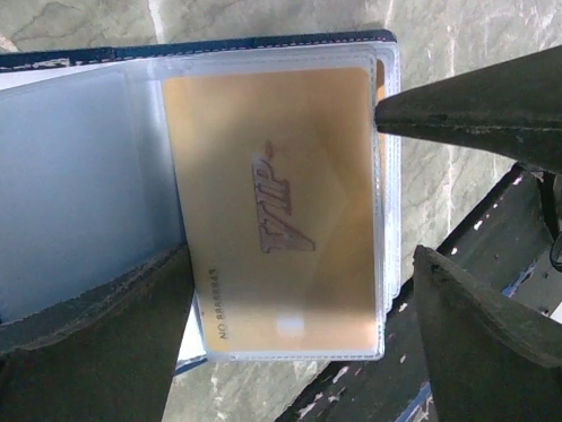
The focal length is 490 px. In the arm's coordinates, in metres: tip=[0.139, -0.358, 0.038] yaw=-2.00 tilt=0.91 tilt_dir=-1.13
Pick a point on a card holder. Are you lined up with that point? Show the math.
Card holder: at (44, 173)
Spot straight below the gripper: (301, 253)
Error right in the image ~ -0.063 m
Error up in the image ~ 0.029 m
Image right, in the arm's axes = (cos(yaw), sin(yaw)) = (cos(-2.00), sin(-2.00)) = (-0.416, -0.909)
Image up, in the arm's axes = (-sin(yaw), cos(yaw)) = (0.909, -0.416)
Move = error right * image right + error up * image up = -0.063 * (-0.416, -0.909) + 0.029 * (0.909, -0.416) = (0.053, 0.045) m
New position = tip + move = (0.139, -0.358) + (0.053, 0.045) = (0.192, -0.313) m
Length of the move = sqrt(0.053**2 + 0.045**2) = 0.070 m
Lined up (within 0.02 m)? 0.070 >= 0.02, so no
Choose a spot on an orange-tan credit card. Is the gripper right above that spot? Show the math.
Orange-tan credit card: at (270, 130)
Spot straight below the gripper: (301, 253)
Error right in the image ~ -0.013 m
Error up in the image ~ 0.039 m
Image right, in the arm's axes = (cos(yaw), sin(yaw)) = (cos(-2.00), sin(-2.00)) = (-0.416, -0.909)
Image up, in the arm's axes = (-sin(yaw), cos(yaw)) = (0.909, -0.416)
Move = error right * image right + error up * image up = -0.013 * (-0.416, -0.909) + 0.039 * (0.909, -0.416) = (0.041, -0.004) m
New position = tip + move = (0.139, -0.358) + (0.041, -0.004) = (0.180, -0.362) m
Length of the move = sqrt(0.041**2 + (-0.004)**2) = 0.041 m
Lined up (within 0.02 m)? 0.041 >= 0.02, so no
